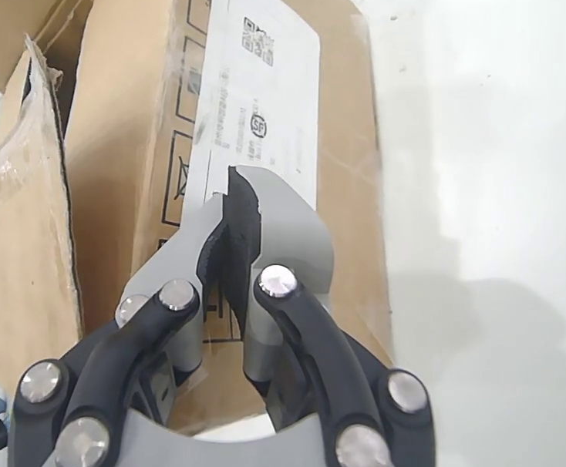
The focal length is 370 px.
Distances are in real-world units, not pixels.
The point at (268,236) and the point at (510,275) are fourteen centimetres apart.
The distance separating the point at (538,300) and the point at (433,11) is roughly seventeen centimetres.
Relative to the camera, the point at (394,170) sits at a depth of twenty-two centimetres.
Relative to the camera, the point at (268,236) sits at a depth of nine centimetres.
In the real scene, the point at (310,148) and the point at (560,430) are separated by sixteen centimetres, point to point.
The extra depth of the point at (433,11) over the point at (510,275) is four centimetres.
